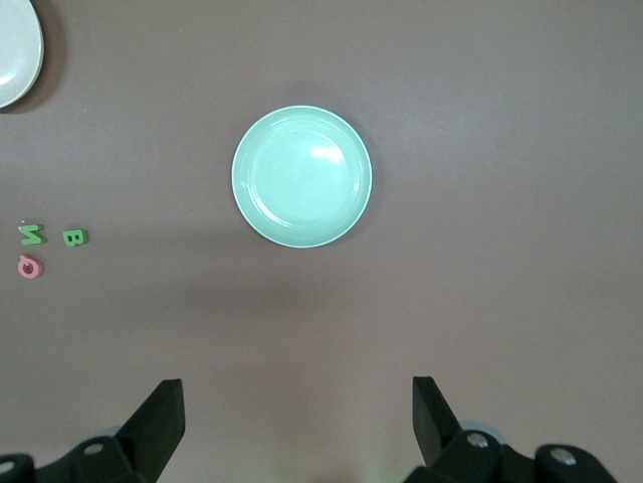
Question: 10cm wide hole, the mint plate pass or not
Answer yes or no.
Answer: no

Question: What's the distance from my viewpoint to the mint plate? (Unit: centimeters) Digits only.
Answer: 56.9

